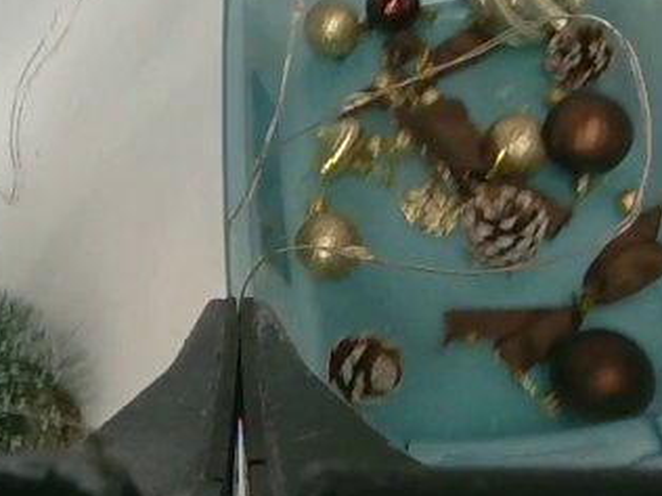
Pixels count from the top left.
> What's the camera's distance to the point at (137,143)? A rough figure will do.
56 cm
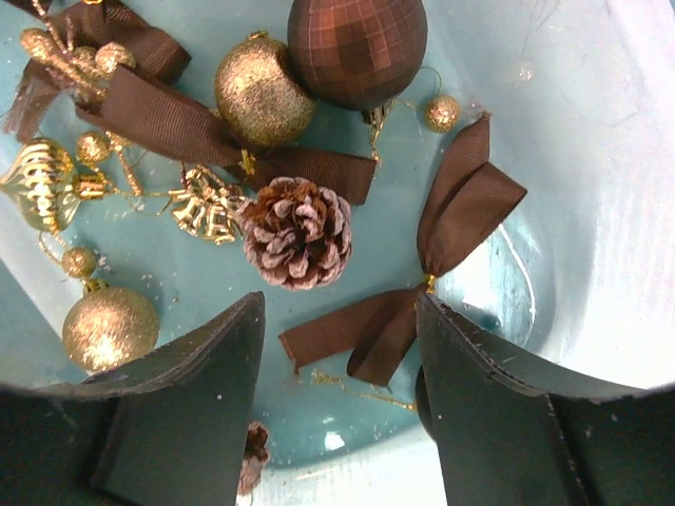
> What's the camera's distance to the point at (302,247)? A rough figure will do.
15 cm
